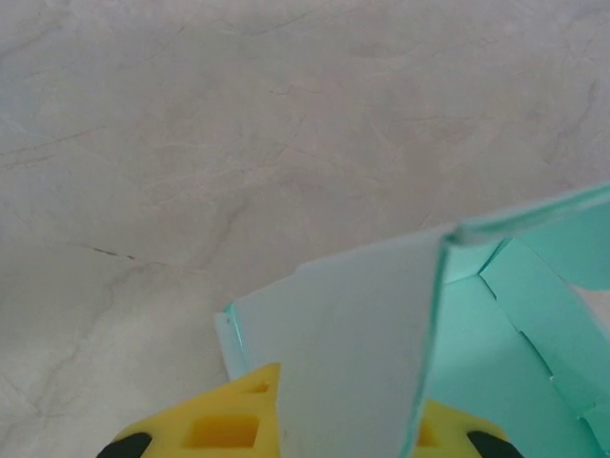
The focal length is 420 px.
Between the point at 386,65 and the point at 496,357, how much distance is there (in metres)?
0.179

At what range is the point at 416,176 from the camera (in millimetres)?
244

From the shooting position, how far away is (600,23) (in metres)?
0.332

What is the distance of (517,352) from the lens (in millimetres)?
209

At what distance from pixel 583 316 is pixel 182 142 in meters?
0.206

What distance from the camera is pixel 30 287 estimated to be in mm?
175

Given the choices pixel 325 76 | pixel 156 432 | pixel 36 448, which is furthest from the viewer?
pixel 325 76

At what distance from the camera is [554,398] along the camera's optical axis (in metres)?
0.205

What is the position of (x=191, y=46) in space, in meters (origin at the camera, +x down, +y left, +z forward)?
(-0.099, 0.062, 0.226)

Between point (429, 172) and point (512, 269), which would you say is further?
point (429, 172)

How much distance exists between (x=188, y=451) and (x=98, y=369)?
13.7 centimetres

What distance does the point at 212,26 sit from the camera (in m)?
0.233

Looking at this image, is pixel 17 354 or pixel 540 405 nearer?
pixel 17 354

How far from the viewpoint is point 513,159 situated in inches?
10.54

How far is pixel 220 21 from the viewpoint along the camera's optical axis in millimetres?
235

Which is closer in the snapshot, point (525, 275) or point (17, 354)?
point (17, 354)

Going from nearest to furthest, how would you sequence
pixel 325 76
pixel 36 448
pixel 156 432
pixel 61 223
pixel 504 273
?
pixel 156 432 < pixel 36 448 < pixel 61 223 < pixel 504 273 < pixel 325 76

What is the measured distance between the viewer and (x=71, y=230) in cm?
18.5

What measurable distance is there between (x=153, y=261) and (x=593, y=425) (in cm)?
22.2

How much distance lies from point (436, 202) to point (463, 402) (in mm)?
107

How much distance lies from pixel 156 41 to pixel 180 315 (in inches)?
5.66

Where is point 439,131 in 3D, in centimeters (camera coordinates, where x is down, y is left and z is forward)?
(-6.0, -8.2, 25.7)

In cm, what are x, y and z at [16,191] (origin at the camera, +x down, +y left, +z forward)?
(-1.7, 12.7, 18.4)
